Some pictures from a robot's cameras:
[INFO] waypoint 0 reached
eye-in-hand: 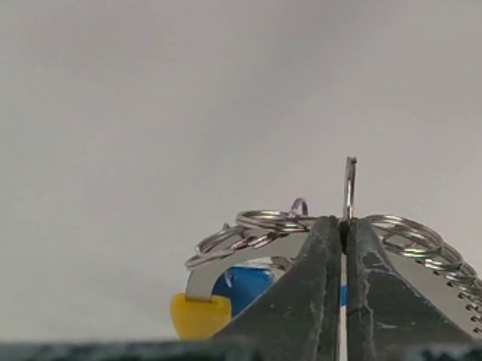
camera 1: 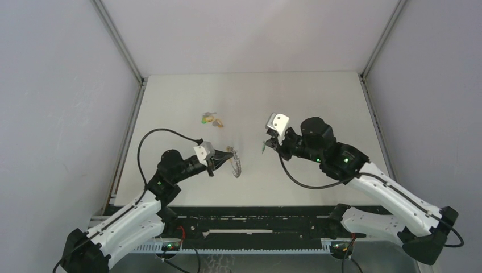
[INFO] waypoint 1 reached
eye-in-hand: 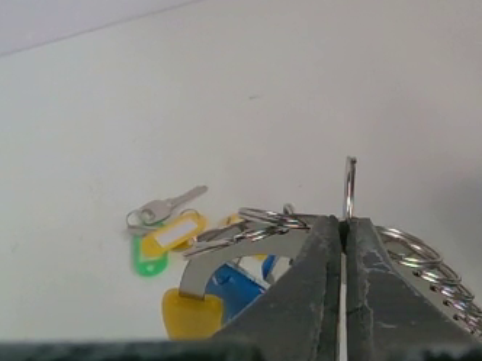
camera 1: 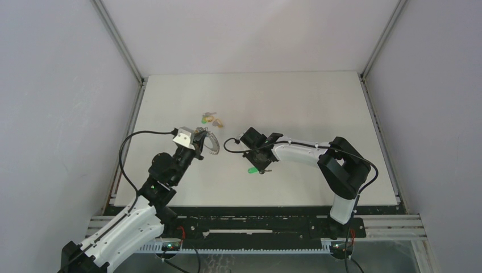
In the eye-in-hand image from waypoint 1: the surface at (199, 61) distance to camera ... 598 mm
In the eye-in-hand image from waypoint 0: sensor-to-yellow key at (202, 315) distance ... 182 mm
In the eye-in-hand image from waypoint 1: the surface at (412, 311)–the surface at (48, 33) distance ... 621 mm
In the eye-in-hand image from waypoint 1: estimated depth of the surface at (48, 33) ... 649 mm
